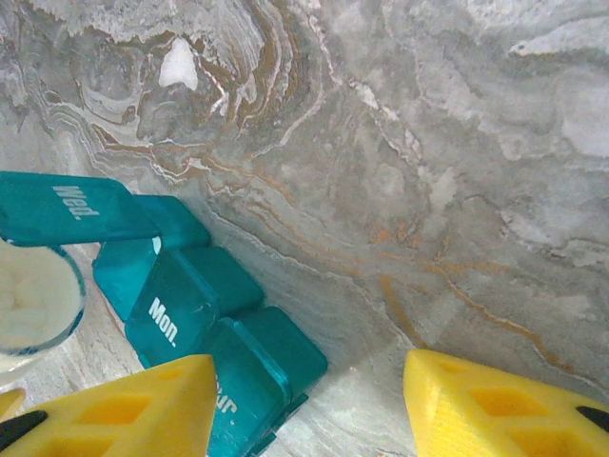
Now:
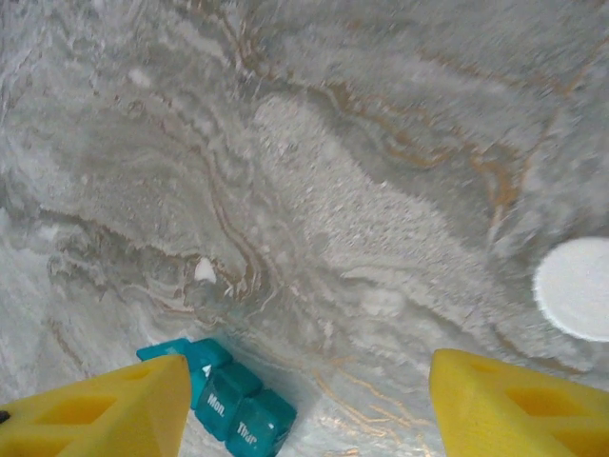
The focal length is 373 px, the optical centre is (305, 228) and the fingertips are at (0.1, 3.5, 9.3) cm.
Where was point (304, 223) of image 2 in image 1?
out of view
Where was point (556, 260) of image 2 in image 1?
out of view
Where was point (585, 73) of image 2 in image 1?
out of view
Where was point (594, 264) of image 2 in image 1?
out of view
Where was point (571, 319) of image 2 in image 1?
out of view
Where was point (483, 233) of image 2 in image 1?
out of view
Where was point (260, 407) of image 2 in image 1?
[252, 340]
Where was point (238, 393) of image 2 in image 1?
[210, 306]
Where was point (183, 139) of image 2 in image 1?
out of view
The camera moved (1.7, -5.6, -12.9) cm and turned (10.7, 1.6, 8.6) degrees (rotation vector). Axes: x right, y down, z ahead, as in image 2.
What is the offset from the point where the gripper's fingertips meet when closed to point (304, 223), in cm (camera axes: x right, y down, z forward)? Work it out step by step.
Same point in image 1: out of view, so can't triangulate
Estimated depth ~ 23.0 cm
Right of the camera = (x - centre x) * depth / focal length = (304 - 305) * 23.0 / 373 = -0.1 cm
Down from the camera = (y - centre y) * depth / focal length = (223 - 228) * 23.0 / 373 = -0.3 cm
Offset = (right, down, depth) - fingertips = (-0.1, -0.3, 23.0) - (0.1, 3.5, 9.3) = (-0.2, -3.8, 13.7) cm
Between the fingers? no
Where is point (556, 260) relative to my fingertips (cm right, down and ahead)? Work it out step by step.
Same point in image 1: out of view, so can't triangulate
Estimated depth ~ 15.5 cm
Right of the camera = (x - centre x) * depth / focal length = (556 - 305) * 15.5 / 373 = 10.4 cm
Down from the camera = (y - centre y) * depth / focal length = (260 - 228) * 15.5 / 373 = 1.3 cm
Offset = (right, down, depth) - fingertips = (10.4, 1.3, 15.5) - (0.1, 3.5, 9.3) = (10.3, -2.2, 6.2) cm
Between the fingers? no
